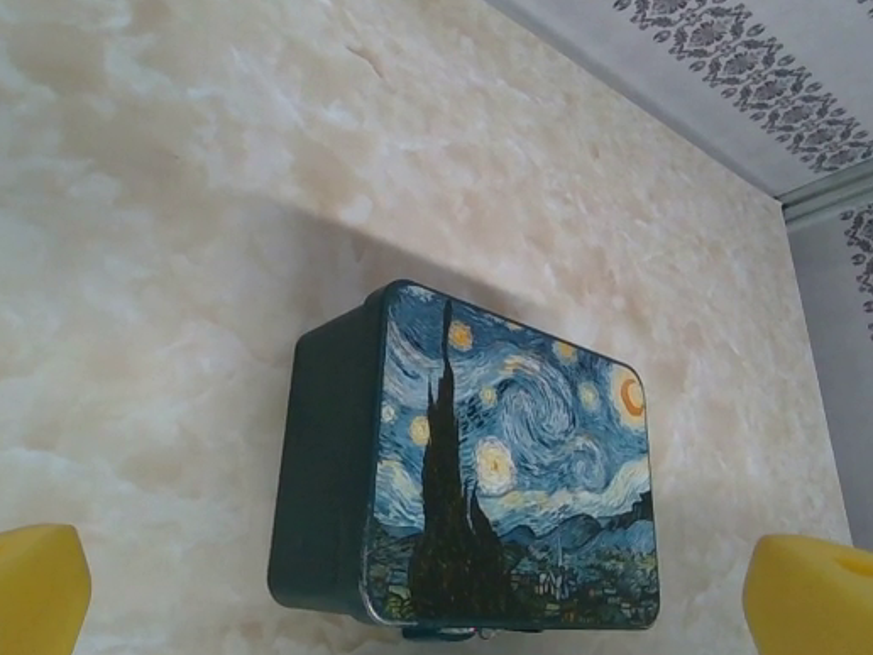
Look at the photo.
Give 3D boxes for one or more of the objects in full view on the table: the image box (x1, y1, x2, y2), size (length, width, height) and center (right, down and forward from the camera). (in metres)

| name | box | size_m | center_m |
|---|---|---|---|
| dark green tin box | [269, 281, 658, 635] | [0.168, 0.125, 0.076] | [0.016, 0.070, 0.314] |

